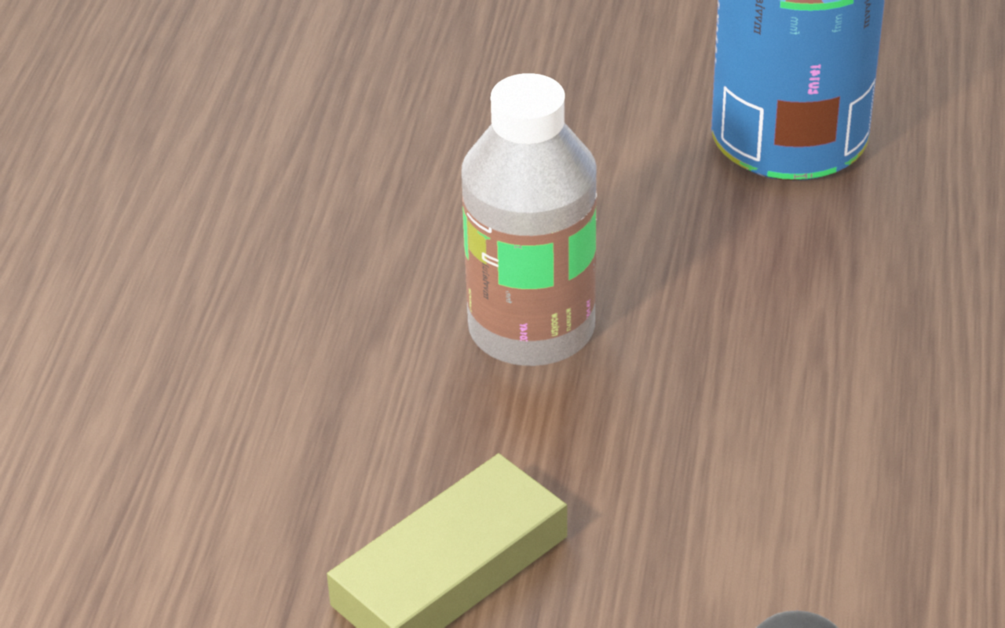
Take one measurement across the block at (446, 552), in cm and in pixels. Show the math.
True size ≈ 4.4 cm
Opposite edges: (417, 510), (480, 600)
Size in the image = √((480 − 417)² + (600 − 510)²) = 110 px
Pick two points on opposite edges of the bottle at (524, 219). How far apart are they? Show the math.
True size ≈ 5.6 cm
Opposite edges: (463, 219), (595, 219)
Size in the image = 595 − 463 = 132 px
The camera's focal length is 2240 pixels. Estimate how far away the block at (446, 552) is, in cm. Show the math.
Depth = focal length × true size ÷ size in the image = 2240 × 4.4 ÷ 110 = 89.6 cm
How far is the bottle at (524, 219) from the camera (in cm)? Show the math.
Depth = focal length × true size ÷ size in the image = 2240 × 5.6 ÷ 132 = 95.0 cm
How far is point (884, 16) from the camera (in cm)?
117.3
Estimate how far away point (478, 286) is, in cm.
96.9
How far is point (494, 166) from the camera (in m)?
0.928
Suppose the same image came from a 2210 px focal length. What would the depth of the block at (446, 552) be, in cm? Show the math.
Depth = focal length × true size ÷ size in the image = 2210 × 4.4 ÷ 110 = 88.4 cm
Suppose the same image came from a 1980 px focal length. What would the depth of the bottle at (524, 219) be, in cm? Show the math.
Depth = focal length × true size ÷ size in the image = 1980 × 5.6 ÷ 132 = 84.0 cm
